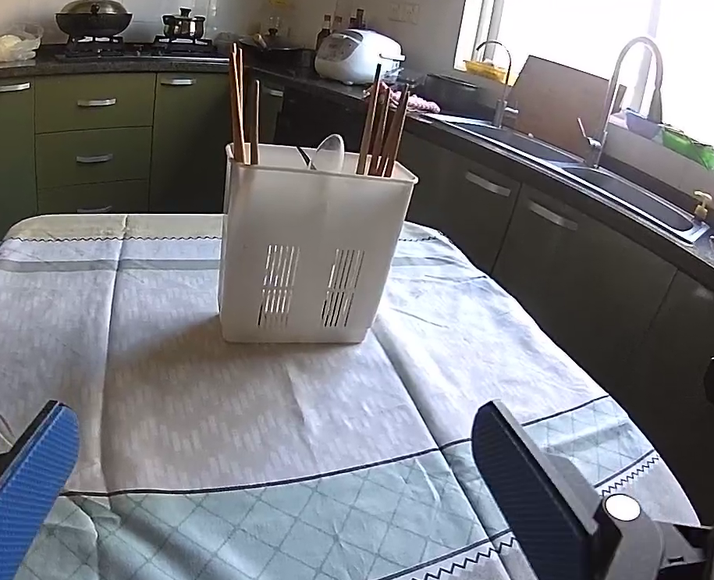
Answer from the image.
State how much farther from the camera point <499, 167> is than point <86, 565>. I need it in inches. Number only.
33.9
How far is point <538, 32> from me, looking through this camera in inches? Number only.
59.7
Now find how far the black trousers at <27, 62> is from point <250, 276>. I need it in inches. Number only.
Not in view
